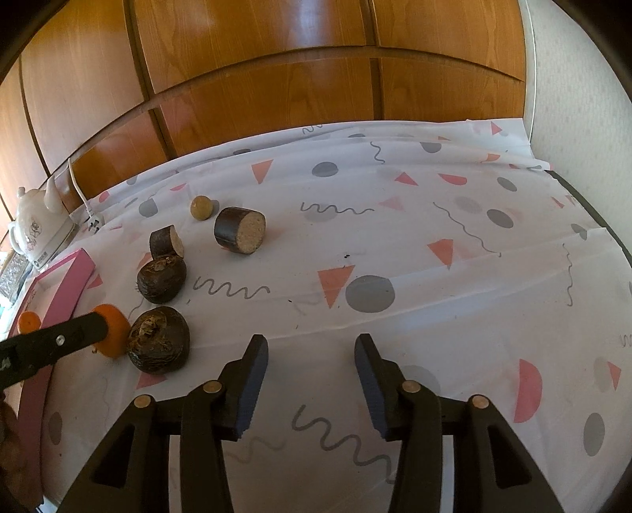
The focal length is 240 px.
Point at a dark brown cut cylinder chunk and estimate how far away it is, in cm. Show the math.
Location: (240, 229)
Endpoints: (234, 252), (244, 208)
Size in pixels = √((244 − 234)² + (252 − 208)²) = 45 px
True size ≈ 3.3 cm
Distance from the camera = focal length × true size / size in pixels = 240 × 3.3 / 45 = 17.6 cm
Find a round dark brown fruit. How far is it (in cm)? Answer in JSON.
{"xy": [158, 339], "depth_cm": 11.5}
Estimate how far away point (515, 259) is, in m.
0.143
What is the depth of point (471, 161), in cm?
24.3
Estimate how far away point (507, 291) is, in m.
0.125
